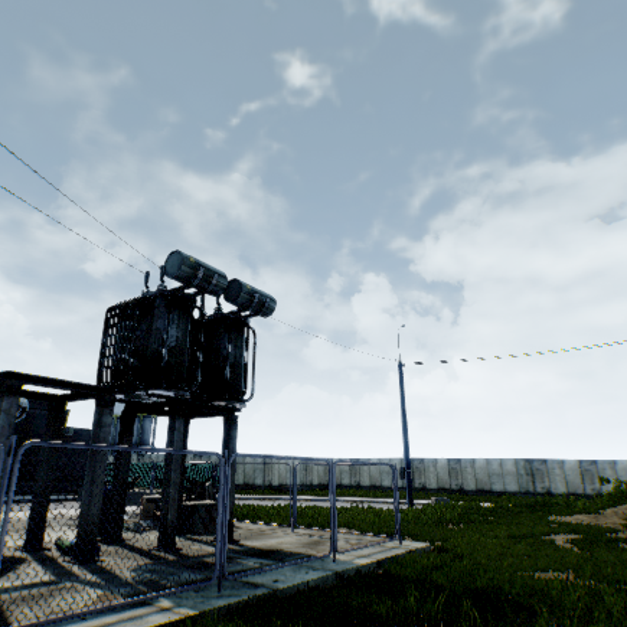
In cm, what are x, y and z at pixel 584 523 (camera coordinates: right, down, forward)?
(830, 660, 1529)

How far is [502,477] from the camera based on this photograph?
44602 mm

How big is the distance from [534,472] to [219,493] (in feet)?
140

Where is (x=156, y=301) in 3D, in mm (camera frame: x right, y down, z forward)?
(-4512, -279, 12670)

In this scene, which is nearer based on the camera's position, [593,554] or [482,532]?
[593,554]

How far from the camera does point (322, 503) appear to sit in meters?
32.7

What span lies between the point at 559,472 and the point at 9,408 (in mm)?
45052

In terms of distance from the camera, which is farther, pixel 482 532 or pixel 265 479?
pixel 265 479

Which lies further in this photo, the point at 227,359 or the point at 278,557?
the point at 227,359

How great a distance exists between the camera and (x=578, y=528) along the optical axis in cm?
1466

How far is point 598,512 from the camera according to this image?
1672 cm

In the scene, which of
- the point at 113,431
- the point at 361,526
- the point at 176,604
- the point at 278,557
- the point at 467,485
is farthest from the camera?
the point at 113,431

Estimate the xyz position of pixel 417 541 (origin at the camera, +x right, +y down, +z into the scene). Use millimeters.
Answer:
(3089, 7072, 14615)

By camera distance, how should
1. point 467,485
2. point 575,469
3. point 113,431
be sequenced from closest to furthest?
point 575,469
point 467,485
point 113,431

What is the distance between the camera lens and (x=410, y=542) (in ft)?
45.4

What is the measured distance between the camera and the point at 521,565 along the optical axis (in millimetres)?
10729

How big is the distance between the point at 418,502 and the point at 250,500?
12.2 m

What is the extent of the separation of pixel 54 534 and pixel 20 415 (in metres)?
3.69

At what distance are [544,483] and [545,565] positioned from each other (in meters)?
36.6

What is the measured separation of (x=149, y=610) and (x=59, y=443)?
2757 mm

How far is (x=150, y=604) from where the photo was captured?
6.55m

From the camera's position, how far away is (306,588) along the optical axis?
27.8 ft

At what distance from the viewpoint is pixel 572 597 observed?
768 cm
